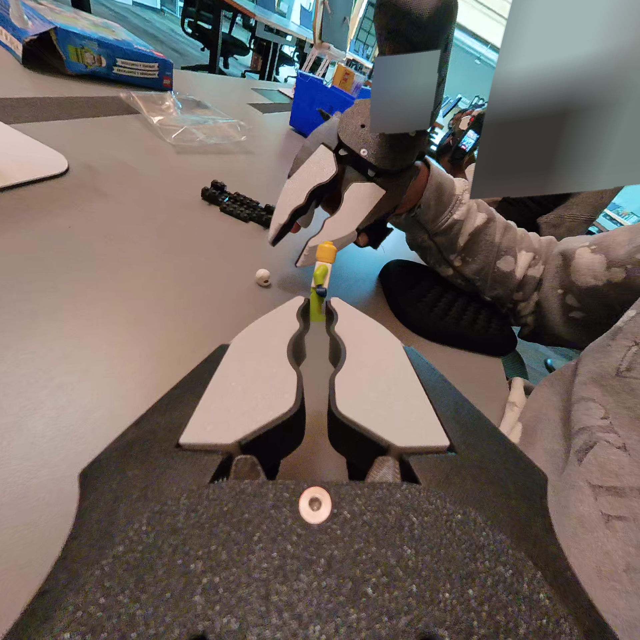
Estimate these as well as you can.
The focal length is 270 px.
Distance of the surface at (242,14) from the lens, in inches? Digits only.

88.4

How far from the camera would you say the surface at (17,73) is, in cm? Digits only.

31.8

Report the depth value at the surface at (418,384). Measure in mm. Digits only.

80

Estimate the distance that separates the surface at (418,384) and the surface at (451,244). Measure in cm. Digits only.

27.6

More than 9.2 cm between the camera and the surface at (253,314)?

yes

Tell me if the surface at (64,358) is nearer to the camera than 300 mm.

yes

